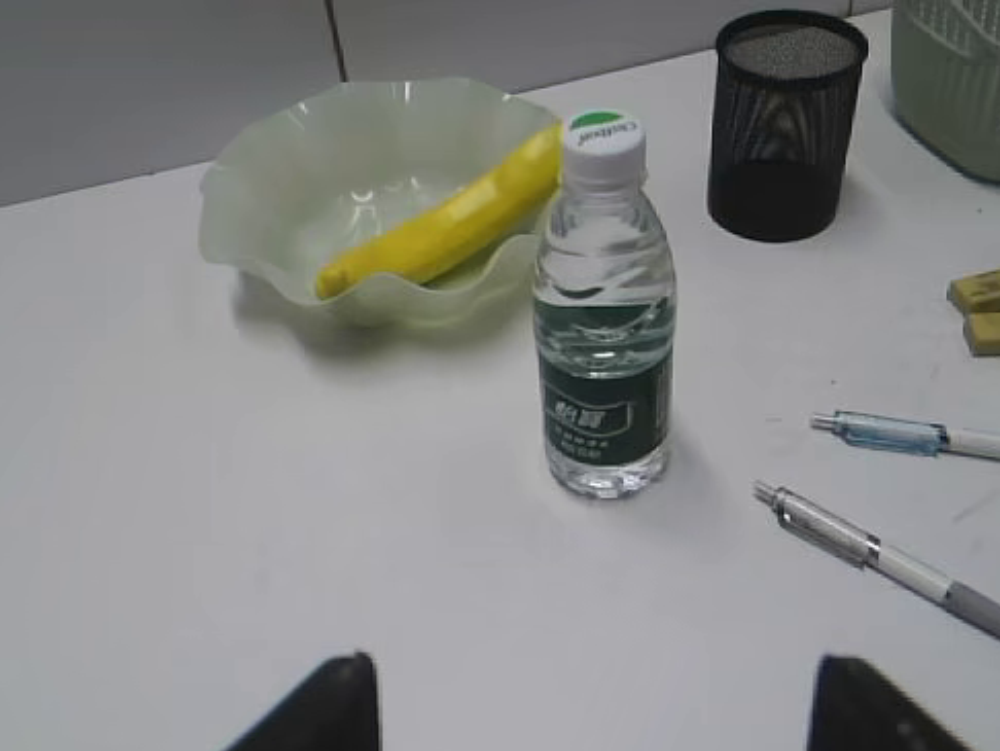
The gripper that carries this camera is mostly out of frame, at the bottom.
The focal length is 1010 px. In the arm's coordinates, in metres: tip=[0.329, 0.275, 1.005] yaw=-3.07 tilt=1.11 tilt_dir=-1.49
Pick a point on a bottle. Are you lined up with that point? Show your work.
Bottle: pixel (605, 348)
Where the gripper would land if lowered vertically: below the image
Offset right in the image ~ 0.010 m
Offset up in the image ~ 0.237 m
Image right, in the arm's axes = (cos(yaw), sin(yaw)) = (cos(-3.07), sin(-3.07)) = (-0.997, -0.072)
Image up, in the arm's axes = (-sin(yaw), cos(yaw)) = (0.072, -0.997)
Move = offset right * image right + offset up * image up = 0.010 * (-0.997, -0.072) + 0.237 * (0.072, -0.997) = (0.007, -0.237) m
New position = tip + move = (0.329, 0.275) + (0.007, -0.237) = (0.336, 0.038) m
Distance to move = sqrt(0.007**2 + (-0.237)**2) = 0.237 m
Lined up (within 0.02 m)? 0.237 >= 0.02, so no
